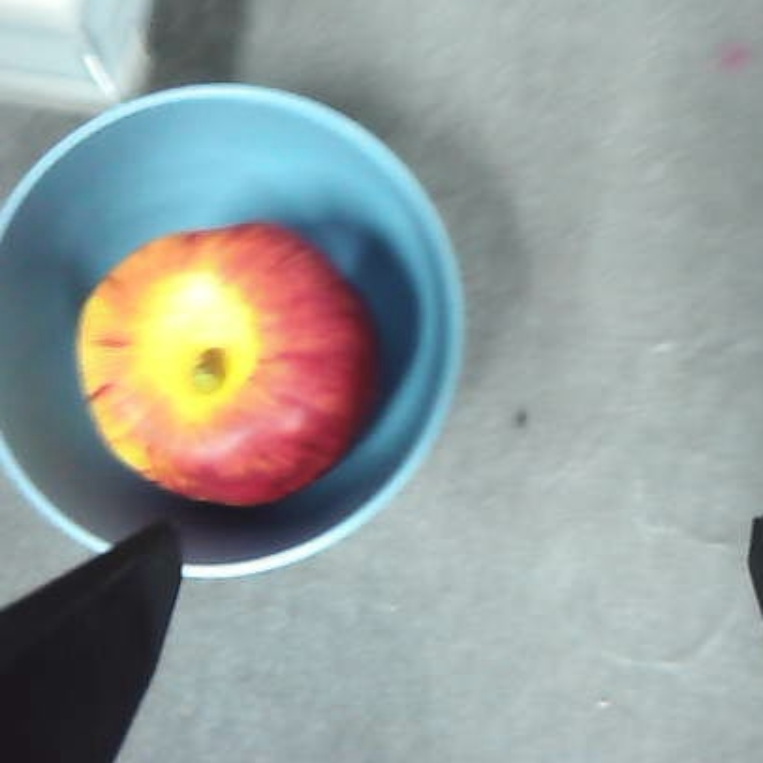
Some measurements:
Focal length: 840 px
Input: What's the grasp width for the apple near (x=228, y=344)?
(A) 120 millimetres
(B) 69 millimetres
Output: B
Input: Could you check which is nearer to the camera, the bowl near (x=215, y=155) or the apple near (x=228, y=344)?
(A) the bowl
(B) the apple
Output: B
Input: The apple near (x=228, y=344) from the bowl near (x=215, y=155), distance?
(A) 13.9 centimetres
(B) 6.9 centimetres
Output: B
